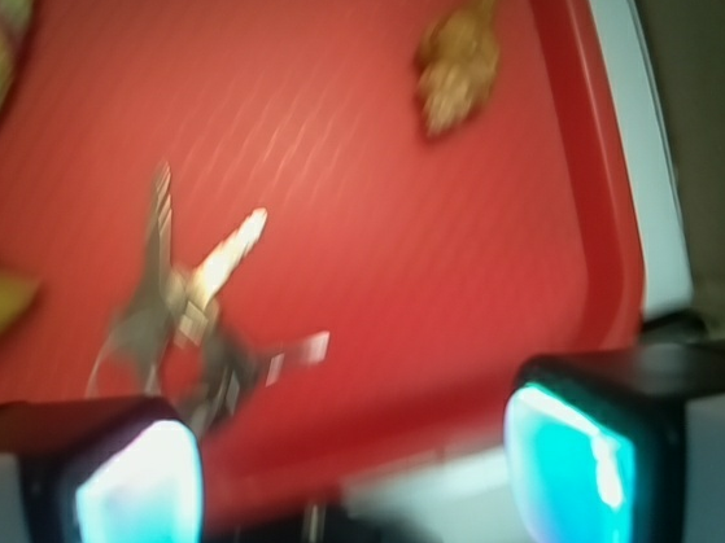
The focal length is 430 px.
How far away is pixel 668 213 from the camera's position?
0.693 feet

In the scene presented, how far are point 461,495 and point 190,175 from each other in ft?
0.62

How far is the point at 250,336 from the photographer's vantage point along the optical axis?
0.614ft

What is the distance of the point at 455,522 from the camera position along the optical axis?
197mm

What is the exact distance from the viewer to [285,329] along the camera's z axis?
189 mm

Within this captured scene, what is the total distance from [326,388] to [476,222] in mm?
103

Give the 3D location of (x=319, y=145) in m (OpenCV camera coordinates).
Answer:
(-0.019, -0.056, 0.189)

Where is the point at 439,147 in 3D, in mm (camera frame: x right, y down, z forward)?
(35, -57, 196)

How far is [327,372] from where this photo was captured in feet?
0.63

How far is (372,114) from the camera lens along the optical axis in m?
0.19

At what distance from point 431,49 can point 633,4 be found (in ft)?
0.37

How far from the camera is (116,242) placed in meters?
0.18

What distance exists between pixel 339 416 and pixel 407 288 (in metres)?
0.07

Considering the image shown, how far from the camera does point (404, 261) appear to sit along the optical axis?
0.644 ft

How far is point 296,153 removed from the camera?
0.614ft

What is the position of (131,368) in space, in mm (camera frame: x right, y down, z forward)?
(-100, 42, 181)

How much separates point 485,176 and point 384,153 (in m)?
0.05

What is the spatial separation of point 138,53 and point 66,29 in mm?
34
